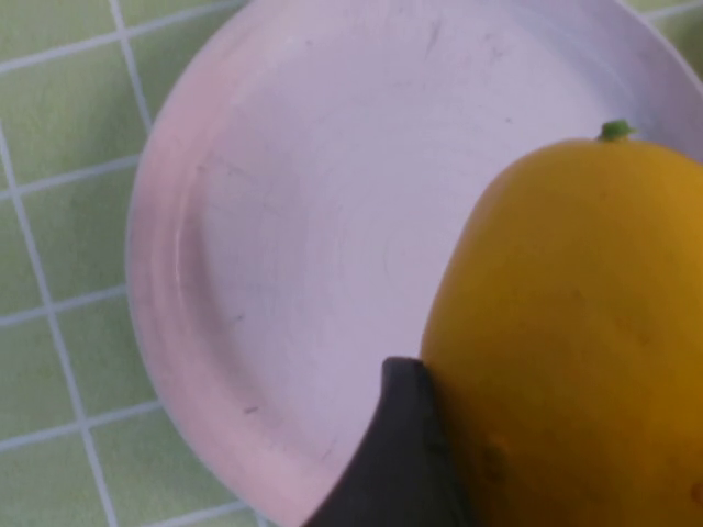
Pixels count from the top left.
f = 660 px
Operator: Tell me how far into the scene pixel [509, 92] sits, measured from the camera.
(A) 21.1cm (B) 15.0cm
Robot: (A) 21.1cm
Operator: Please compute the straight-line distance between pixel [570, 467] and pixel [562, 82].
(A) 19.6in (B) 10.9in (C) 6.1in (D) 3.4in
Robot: (C) 6.1in
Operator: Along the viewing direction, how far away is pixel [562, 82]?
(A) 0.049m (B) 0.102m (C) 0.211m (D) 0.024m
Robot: (C) 0.211m
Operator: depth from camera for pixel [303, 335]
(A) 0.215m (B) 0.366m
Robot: (A) 0.215m
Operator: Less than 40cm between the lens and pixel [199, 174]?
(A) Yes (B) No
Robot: (A) Yes
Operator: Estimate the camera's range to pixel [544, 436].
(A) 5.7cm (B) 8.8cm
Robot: (B) 8.8cm
